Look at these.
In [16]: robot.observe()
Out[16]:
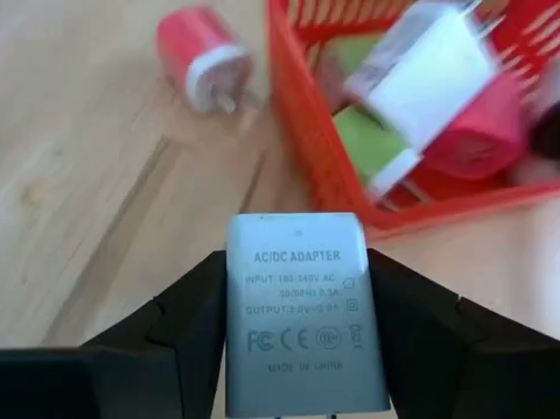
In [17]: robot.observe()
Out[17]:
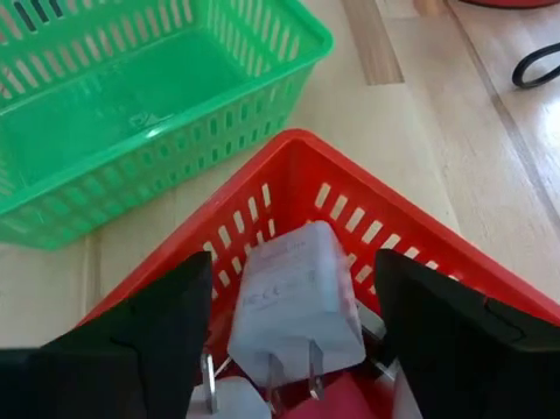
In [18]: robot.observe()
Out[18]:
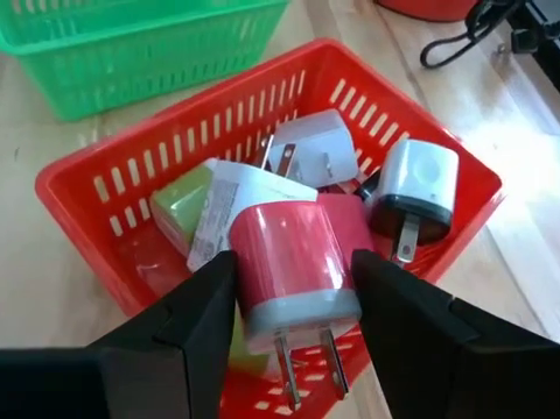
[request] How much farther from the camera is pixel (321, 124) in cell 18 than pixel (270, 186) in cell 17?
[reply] 48 mm
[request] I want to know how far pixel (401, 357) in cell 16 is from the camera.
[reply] around 80 mm
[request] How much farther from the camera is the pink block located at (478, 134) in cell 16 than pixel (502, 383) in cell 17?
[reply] 94 mm
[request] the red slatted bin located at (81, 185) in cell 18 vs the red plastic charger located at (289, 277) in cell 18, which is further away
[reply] the red slatted bin
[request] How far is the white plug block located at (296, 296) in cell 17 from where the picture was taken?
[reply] around 118 mm
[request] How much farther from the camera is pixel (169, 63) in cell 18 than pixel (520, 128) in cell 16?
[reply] 41 mm
